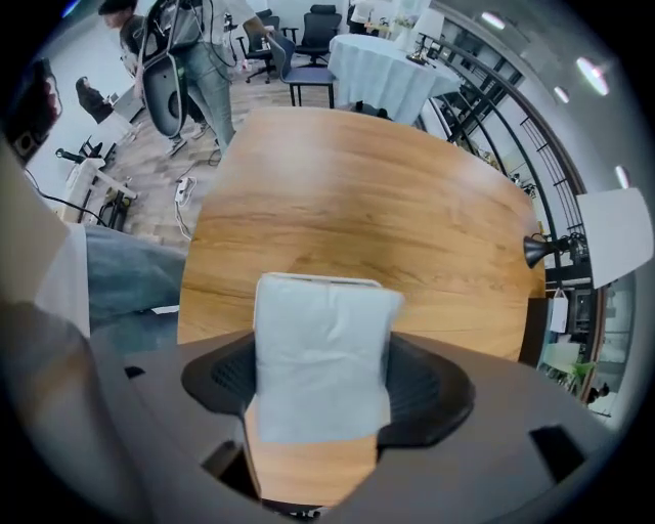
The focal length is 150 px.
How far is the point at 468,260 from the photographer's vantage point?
228mm

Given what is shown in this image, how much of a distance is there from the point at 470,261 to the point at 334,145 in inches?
13.25

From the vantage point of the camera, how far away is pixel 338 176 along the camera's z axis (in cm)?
24.2

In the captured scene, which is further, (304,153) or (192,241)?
(304,153)

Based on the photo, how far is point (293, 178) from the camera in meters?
0.238

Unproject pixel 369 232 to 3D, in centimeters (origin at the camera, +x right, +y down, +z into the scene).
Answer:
(6.5, -3.8, 22.7)

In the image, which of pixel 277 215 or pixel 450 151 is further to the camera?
pixel 450 151

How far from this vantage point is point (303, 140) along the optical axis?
255mm

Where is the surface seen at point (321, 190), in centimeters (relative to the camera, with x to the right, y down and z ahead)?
(-0.7, -10.7, 23.5)

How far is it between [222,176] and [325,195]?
19.8 cm

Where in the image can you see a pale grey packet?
(319,348)

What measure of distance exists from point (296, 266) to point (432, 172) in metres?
0.323

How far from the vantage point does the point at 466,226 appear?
240 millimetres

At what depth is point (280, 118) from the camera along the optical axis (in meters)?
0.268

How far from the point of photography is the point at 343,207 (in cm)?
23.2

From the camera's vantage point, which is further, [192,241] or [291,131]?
[291,131]

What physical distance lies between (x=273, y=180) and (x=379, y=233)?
0.192m

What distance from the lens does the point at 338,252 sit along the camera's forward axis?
0.219 metres
